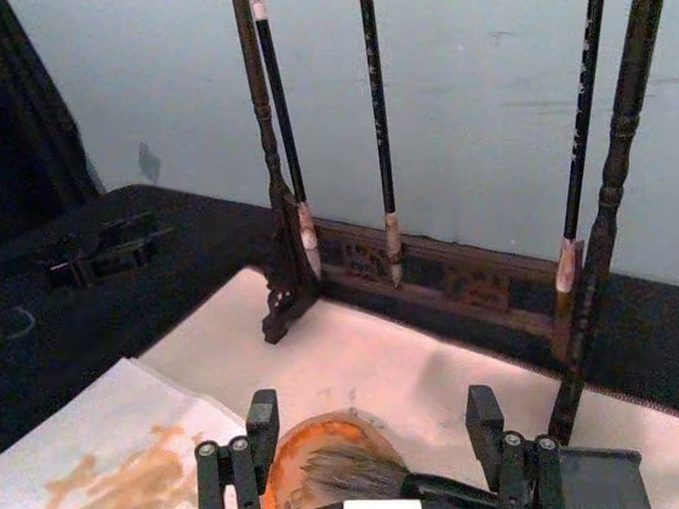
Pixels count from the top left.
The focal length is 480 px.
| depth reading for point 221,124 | 67 cm |
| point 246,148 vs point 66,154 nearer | point 246,148 |
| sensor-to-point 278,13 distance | 52 cm |
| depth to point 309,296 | 48 cm |
